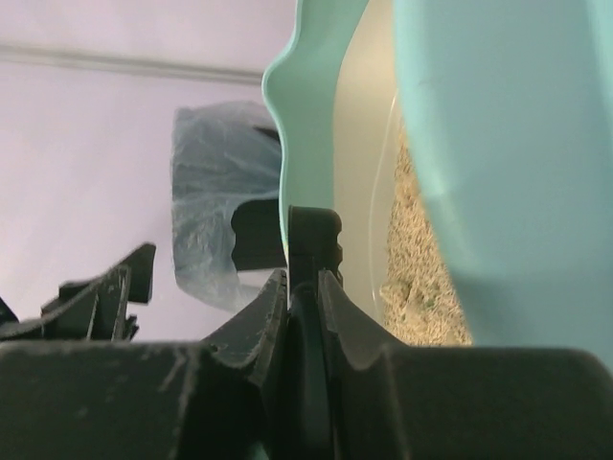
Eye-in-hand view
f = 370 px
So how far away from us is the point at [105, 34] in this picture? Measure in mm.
759 mm.
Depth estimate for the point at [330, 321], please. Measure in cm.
9.2 cm.
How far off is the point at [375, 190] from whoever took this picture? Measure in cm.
44.1 cm.
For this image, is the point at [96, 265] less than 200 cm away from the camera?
Yes.
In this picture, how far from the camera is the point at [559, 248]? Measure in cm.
12.1 cm.
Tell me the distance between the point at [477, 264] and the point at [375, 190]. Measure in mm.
324 mm.
